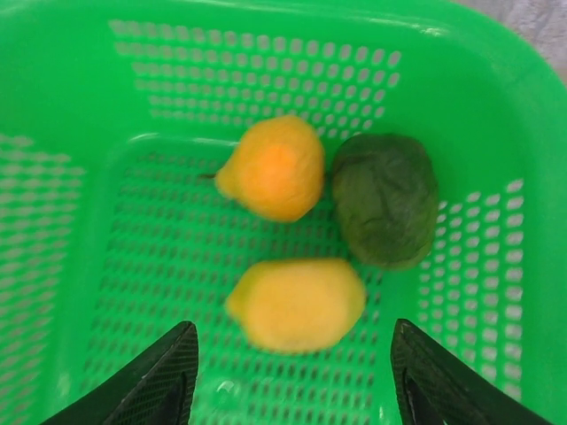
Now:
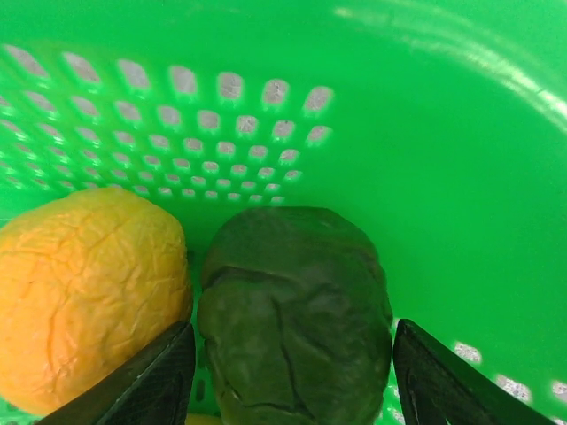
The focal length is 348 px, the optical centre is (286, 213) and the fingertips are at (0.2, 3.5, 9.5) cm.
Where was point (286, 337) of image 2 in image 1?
[379, 183]
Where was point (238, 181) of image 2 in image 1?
[350, 118]
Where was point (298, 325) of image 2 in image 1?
[384, 176]
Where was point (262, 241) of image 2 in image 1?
[363, 143]
